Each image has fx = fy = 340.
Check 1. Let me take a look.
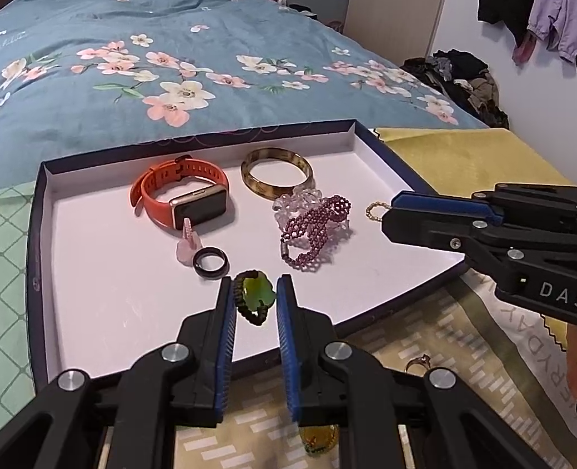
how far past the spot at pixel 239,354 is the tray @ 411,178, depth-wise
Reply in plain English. Approximately 11 centimeters.
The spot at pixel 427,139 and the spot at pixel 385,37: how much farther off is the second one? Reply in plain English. My estimate is 162 centimeters.
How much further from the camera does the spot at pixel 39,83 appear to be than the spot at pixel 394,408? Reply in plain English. Looks like 36 centimeters.
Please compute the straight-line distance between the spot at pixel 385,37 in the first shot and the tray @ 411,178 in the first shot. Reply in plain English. Just about 222 centimeters.
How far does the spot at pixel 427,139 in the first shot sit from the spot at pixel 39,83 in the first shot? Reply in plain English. I get 62 centimeters.
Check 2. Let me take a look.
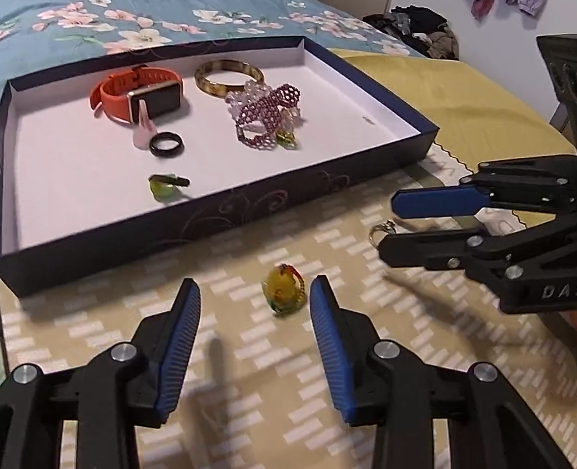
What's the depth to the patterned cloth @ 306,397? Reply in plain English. 13 centimeters, roughly.
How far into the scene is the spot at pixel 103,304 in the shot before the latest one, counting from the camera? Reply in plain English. The spot at pixel 103,304 in the shot before the latest one sits about 18 centimeters away.
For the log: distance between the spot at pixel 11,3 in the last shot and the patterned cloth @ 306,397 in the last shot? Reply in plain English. Best guess: 105 centimeters.
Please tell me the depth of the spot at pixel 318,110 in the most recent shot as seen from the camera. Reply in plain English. Close to 28 centimeters.
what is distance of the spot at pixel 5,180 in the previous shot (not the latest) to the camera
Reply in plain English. It's roughly 30 centimeters from the lens.
